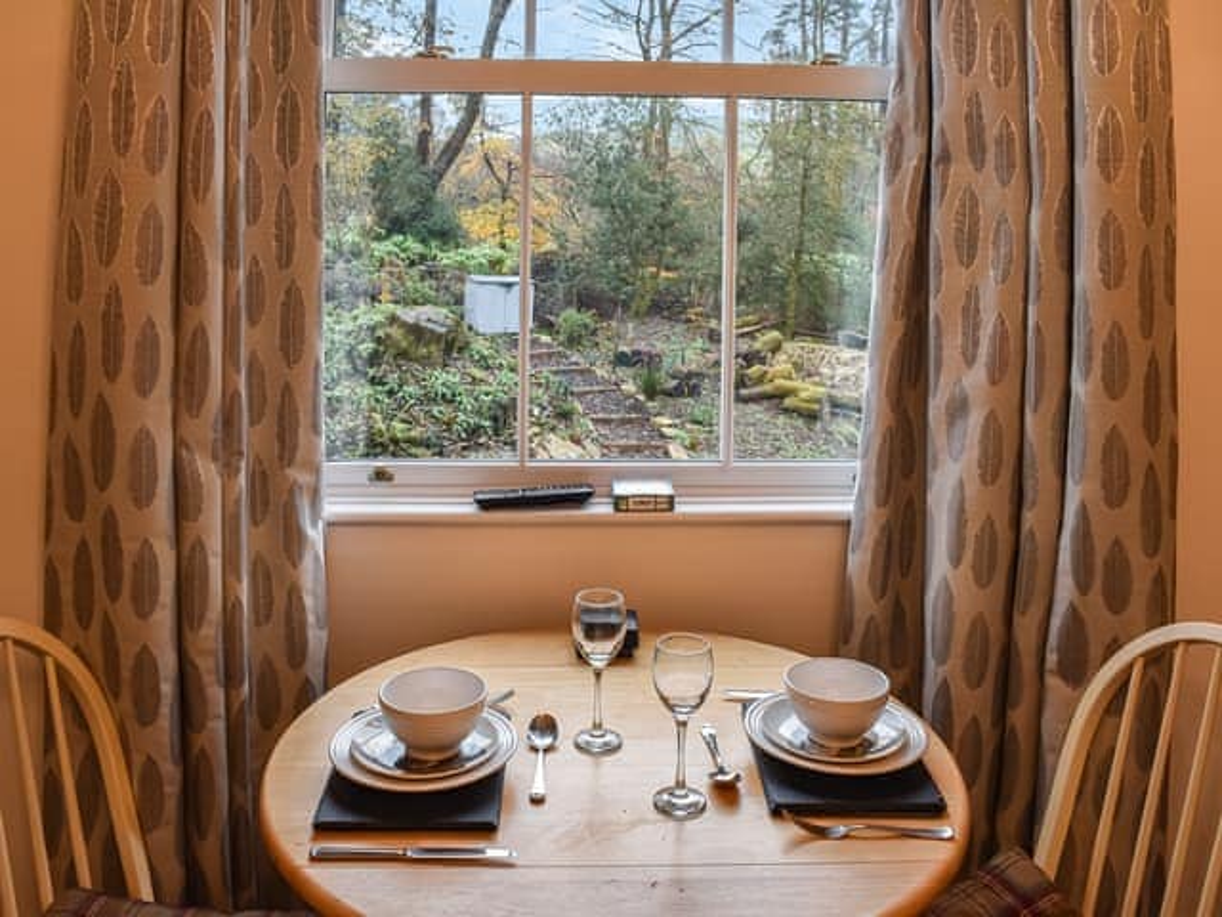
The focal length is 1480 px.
(1) which of the black placemat seen at x=848, y=789 and point x=1049, y=65 does the camera see from farther away
Format: JSON
Solution: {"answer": "point x=1049, y=65"}
(2) I want to know how far the white plate seen at x=421, y=784 is from the wine glass seen at x=682, y=702. Use feet. Format: JSON
Solution: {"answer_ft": 1.1}
(3) Checking: how far is the silver fork seen at x=871, y=830 from the black placemat seen at x=848, y=789? Use feet. Format: JSON
Solution: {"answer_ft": 0.2}
(4) Tell me how far it is between point x=1161, y=201 and the table knife seen at x=413, y=853. Use feet. Format: JSON
Solution: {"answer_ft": 4.6}
(5) In the actual world, point x=1049, y=65 is how far from point x=516, y=8? Use feet. Format: JSON
Solution: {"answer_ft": 2.7}
(6) Could you estimate how far point x=516, y=8 is from the camera? Use feet. Format: JSON
Solution: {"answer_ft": 7.8}
